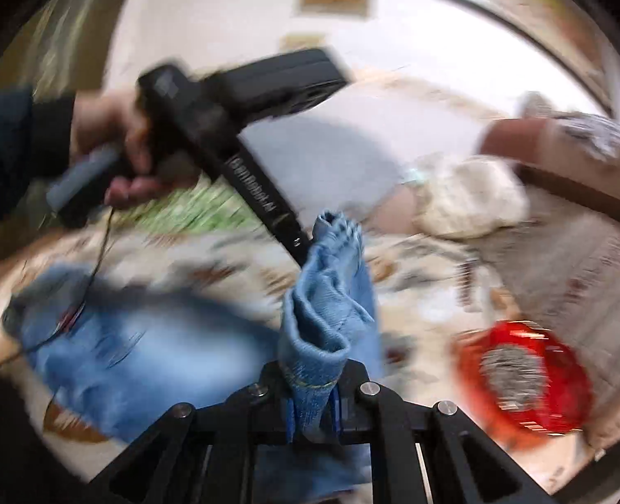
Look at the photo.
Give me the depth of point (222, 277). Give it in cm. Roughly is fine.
39 cm
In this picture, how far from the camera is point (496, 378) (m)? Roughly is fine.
0.22 m
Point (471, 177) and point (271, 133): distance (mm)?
603 mm
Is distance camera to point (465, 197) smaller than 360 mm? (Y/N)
N
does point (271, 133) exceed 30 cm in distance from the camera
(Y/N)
Y
